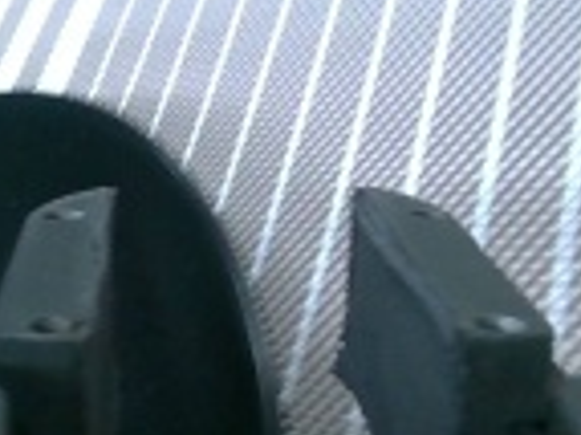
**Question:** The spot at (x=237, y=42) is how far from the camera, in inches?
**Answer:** 7.5

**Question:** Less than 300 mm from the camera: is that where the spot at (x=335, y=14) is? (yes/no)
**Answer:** yes

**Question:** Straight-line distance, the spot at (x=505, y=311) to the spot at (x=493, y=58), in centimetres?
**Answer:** 8.5

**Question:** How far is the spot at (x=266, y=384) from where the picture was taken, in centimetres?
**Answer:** 12.5

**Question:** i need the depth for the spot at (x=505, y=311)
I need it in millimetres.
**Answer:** 77

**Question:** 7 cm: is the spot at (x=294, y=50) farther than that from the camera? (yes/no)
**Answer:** yes

